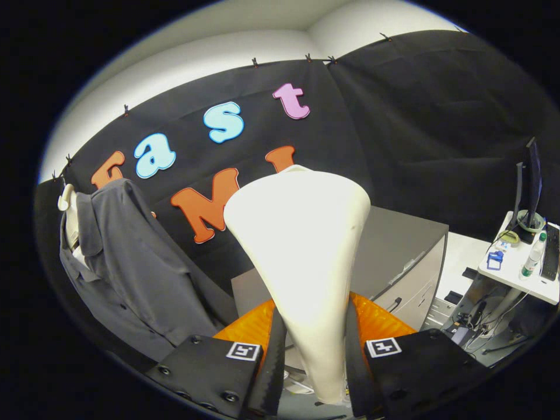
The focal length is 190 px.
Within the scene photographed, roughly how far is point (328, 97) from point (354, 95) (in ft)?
0.588

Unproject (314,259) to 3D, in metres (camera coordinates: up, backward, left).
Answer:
(-0.030, -0.097, -0.017)

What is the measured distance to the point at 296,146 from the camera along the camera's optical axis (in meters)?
1.080

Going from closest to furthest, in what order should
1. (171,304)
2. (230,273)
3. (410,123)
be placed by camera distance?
(171,304) → (410,123) → (230,273)

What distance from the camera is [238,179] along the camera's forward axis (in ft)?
3.368

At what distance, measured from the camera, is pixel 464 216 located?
0.714m

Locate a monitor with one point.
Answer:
(530, 186)

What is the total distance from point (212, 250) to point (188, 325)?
30.34 inches

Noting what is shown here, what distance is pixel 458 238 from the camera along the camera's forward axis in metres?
0.772

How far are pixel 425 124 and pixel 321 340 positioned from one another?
1.157m

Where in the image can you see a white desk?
(513,276)

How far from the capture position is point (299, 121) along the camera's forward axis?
105.4 centimetres

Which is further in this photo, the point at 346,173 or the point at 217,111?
the point at 346,173

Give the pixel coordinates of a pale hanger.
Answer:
[65, 201]

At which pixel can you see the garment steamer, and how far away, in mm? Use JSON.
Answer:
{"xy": [300, 256], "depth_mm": 98}

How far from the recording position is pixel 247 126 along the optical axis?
983 mm

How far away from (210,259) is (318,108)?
126.0 cm

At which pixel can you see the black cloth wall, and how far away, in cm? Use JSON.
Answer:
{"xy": [431, 116], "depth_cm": 65.4}

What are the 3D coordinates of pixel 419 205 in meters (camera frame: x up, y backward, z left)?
(0.043, -0.983, -0.879)

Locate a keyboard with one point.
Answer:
[550, 259]

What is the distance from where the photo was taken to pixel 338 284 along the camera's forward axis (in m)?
0.098

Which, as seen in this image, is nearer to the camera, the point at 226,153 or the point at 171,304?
the point at 171,304

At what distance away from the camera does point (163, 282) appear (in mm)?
298
